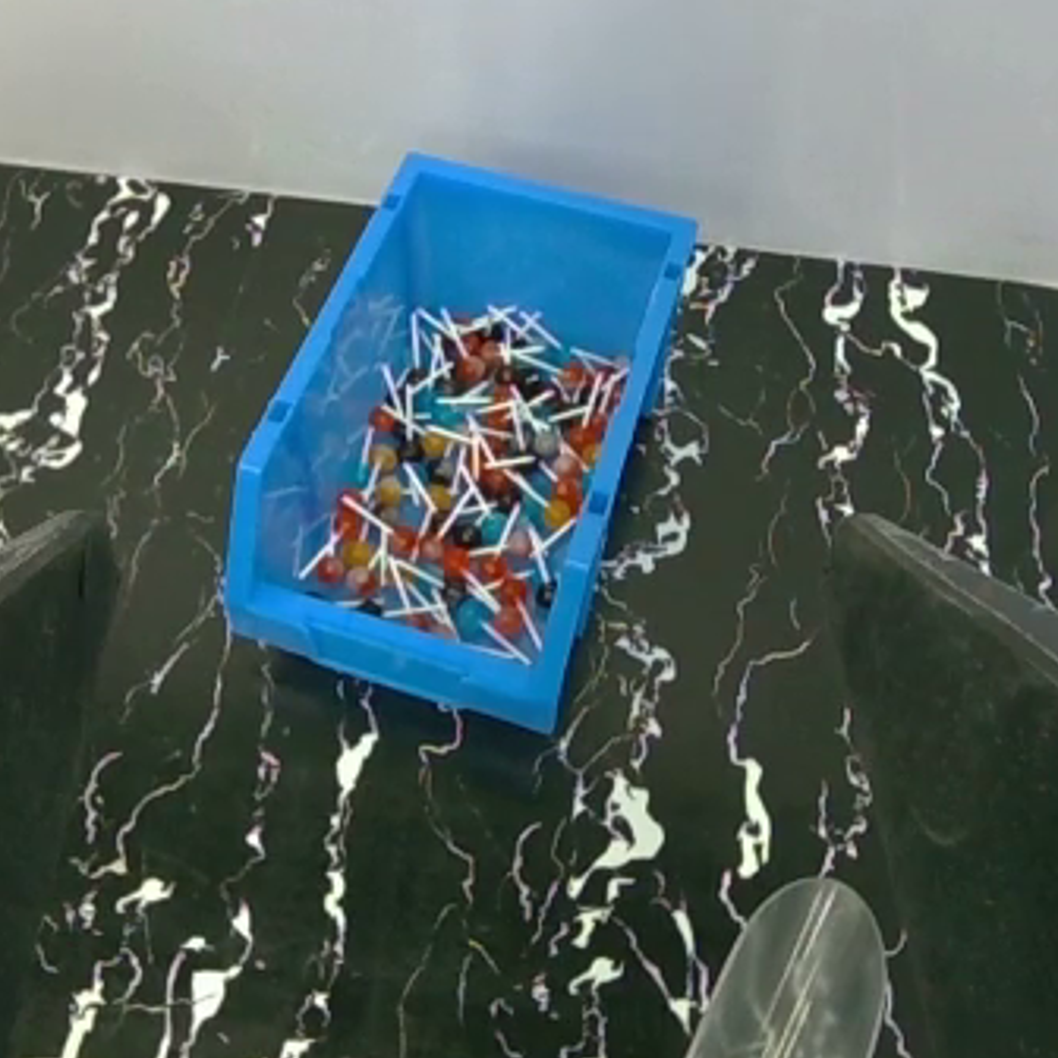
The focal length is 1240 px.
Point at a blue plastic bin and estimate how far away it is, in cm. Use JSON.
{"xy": [464, 240], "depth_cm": 64.7}
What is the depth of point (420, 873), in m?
0.523
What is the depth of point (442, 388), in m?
0.658
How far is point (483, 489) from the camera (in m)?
0.619
